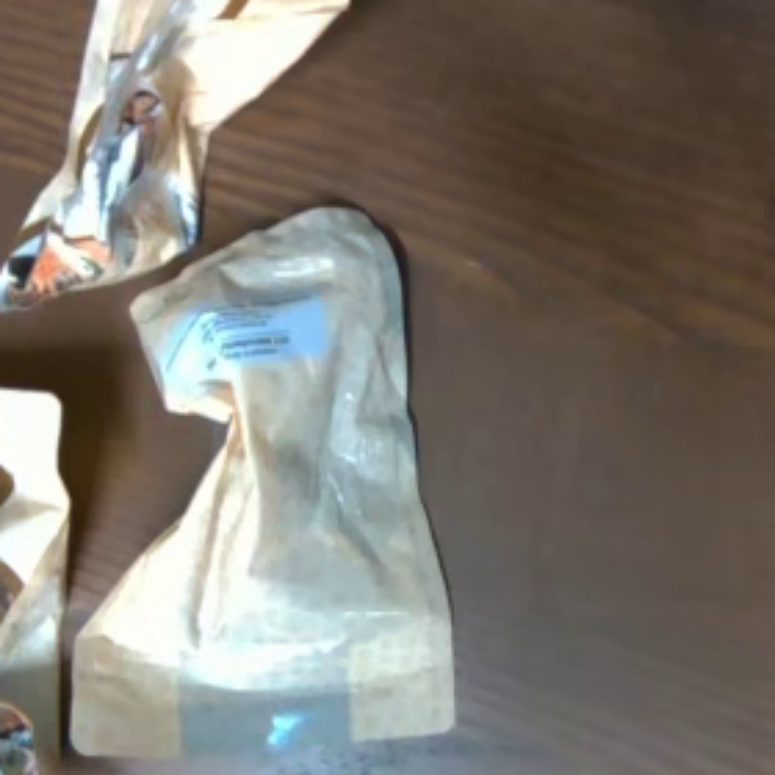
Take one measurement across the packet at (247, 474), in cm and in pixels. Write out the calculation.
Real span ≈ 20.5 cm
Endpoints: (232, 245), (265, 745)
Span in pixels = sqrt((265 - 232)^2 + (745 - 245)^2) = 501 px
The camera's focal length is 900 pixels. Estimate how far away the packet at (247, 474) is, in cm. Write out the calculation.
Depth = focal length * real span / span in pixels = 900 * 20.5 / 501 = 36.8 cm
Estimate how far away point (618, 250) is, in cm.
39.6
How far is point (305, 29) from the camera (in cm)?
36.3
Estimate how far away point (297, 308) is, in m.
0.35
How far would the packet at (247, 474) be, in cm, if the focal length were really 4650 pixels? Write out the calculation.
Depth = focal length * real span / span in pixels = 4650 * 20.5 / 501 = 190.3 cm
